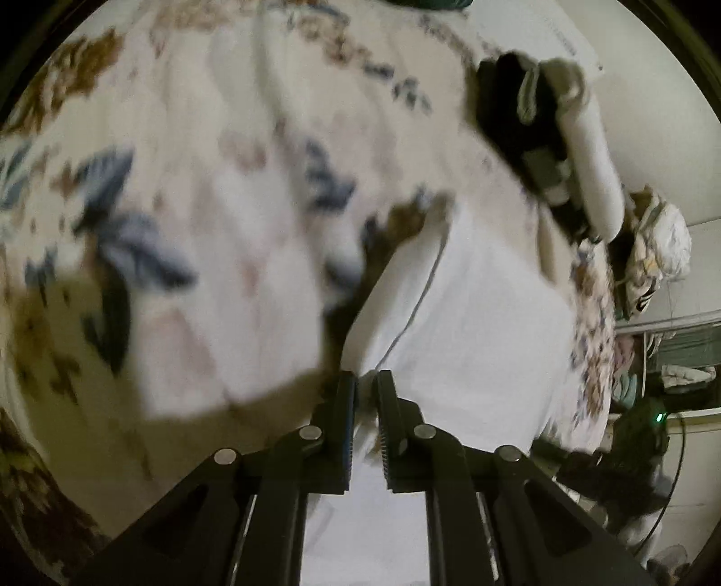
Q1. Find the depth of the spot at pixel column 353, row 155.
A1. 6.6 in

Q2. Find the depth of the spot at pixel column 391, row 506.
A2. 6.0 in

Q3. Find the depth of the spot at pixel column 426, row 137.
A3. 8.3 in

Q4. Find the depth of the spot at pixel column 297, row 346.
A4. 5.4 in

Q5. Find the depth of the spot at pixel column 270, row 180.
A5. 5.4 in

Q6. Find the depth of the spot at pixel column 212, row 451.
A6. 4.2 in

